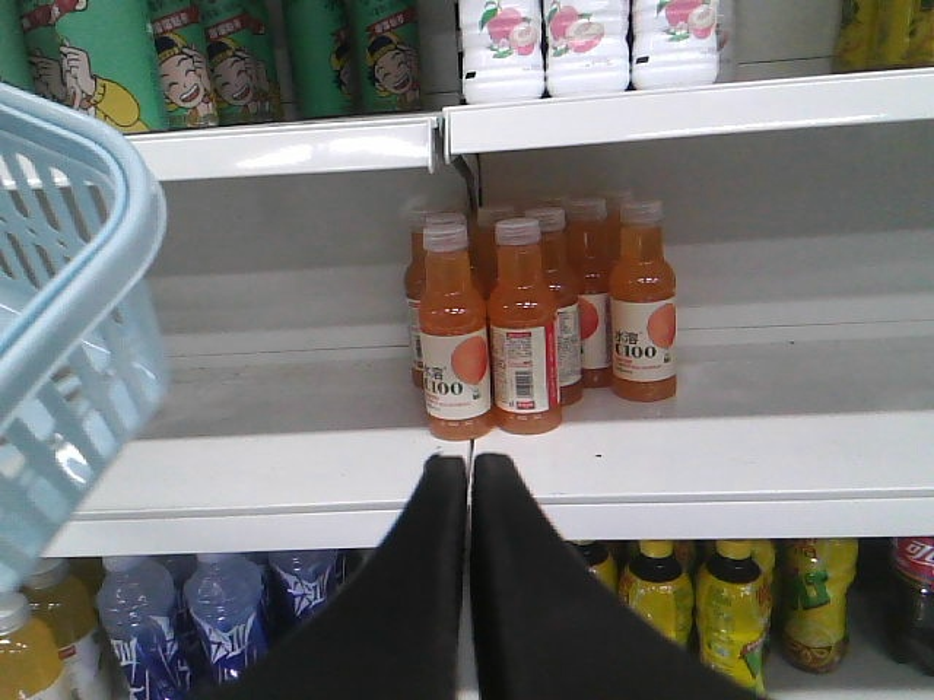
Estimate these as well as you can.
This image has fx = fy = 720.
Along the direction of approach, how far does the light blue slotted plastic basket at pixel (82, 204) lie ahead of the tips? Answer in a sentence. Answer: Only counting the approach direction, the light blue slotted plastic basket at pixel (82, 204) is forward of the fingertip plane by 172 mm.
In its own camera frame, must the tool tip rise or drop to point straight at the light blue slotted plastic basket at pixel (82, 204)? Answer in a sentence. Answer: For pointing at the light blue slotted plastic basket at pixel (82, 204), the required shift in the wrist image is up.
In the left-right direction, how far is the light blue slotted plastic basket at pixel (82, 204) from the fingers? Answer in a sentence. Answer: Laterally, the light blue slotted plastic basket at pixel (82, 204) lies away from the gripper tips by 143 mm to the left.
